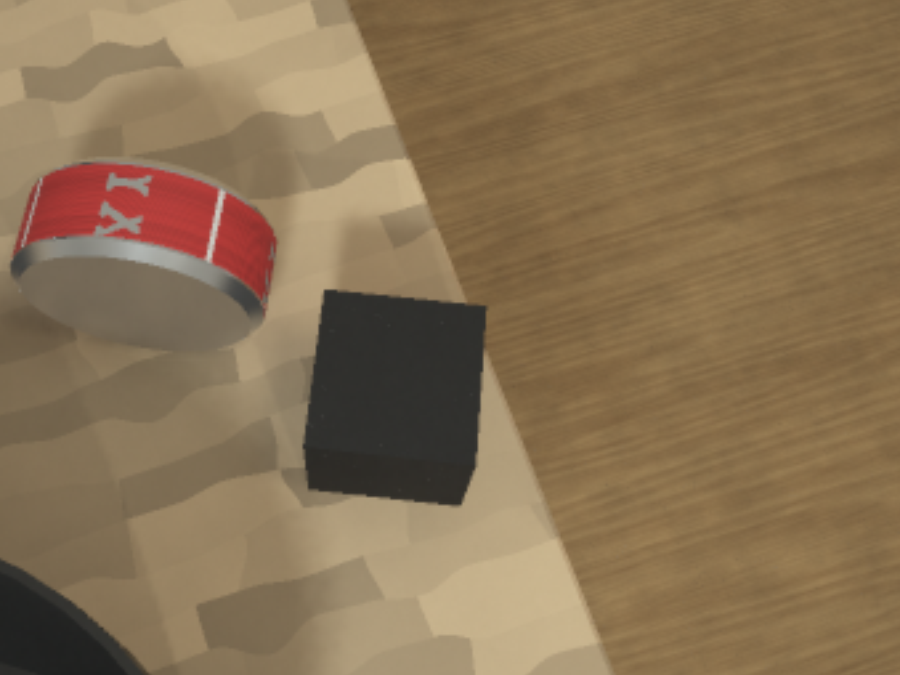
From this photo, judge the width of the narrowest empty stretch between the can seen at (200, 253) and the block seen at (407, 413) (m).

0.02 metres.

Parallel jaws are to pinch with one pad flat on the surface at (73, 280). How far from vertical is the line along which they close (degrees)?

90°.

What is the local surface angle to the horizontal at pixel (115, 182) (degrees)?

6°.

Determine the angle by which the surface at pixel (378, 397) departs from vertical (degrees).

90°.

